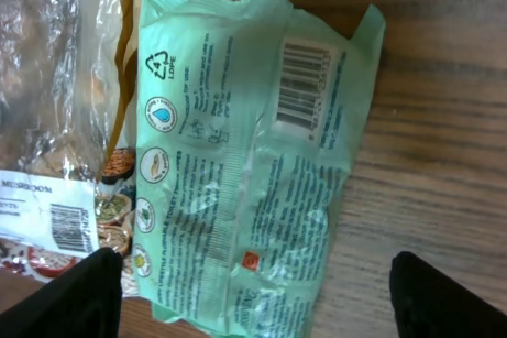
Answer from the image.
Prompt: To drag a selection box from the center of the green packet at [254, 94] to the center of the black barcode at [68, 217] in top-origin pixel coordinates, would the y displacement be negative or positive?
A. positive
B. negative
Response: A

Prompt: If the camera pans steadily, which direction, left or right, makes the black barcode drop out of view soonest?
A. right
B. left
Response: A

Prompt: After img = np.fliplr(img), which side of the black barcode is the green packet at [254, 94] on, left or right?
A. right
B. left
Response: B

